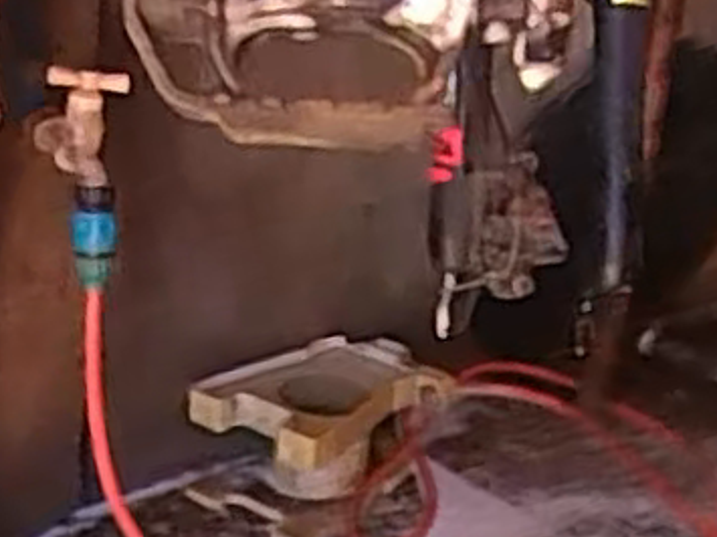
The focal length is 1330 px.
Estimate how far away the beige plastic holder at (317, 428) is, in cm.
138.1
